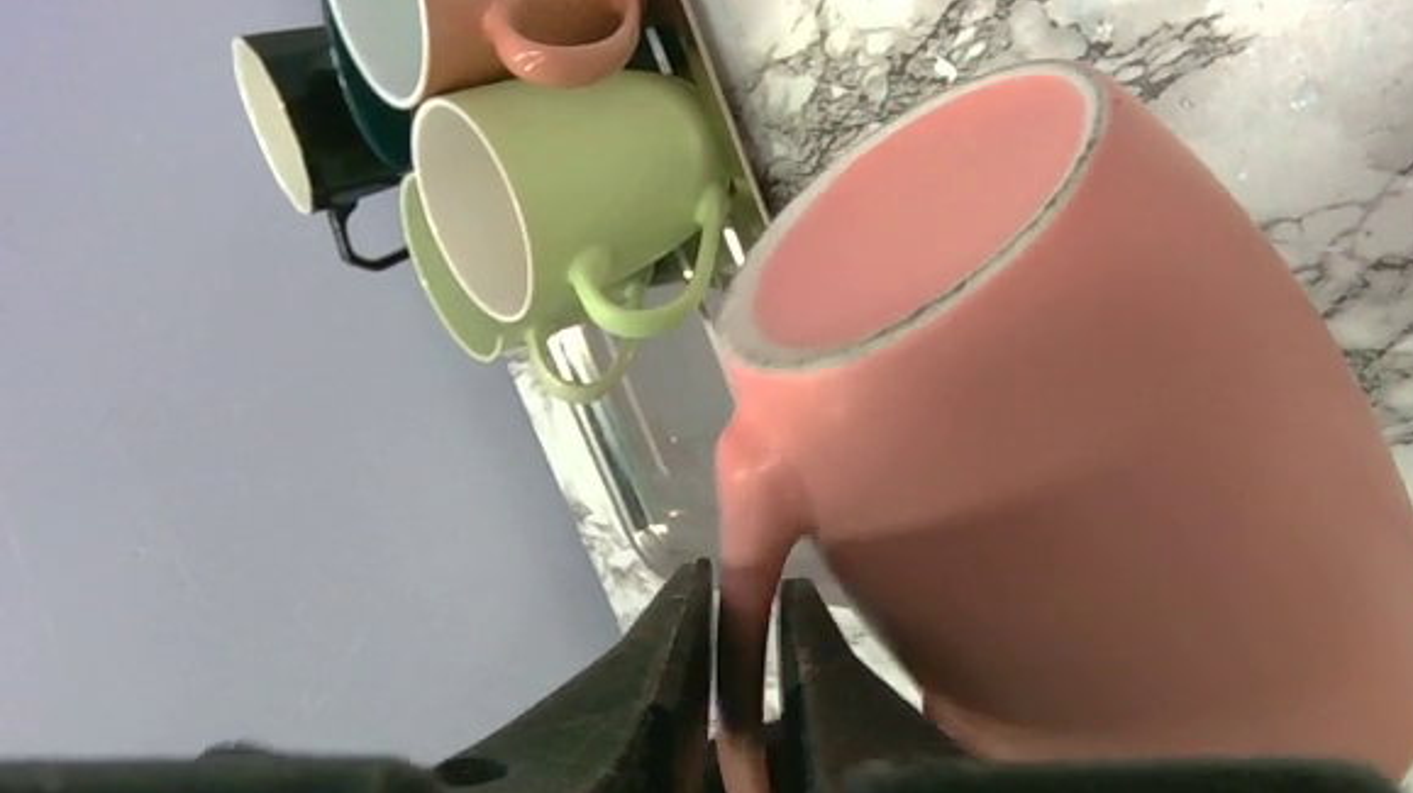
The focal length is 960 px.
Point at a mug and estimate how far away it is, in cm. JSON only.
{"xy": [1065, 428], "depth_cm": 10.1}
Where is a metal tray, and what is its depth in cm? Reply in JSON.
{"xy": [652, 430], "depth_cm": 54.4}
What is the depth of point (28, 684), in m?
0.569
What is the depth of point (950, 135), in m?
0.127
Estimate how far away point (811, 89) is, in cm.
33.5
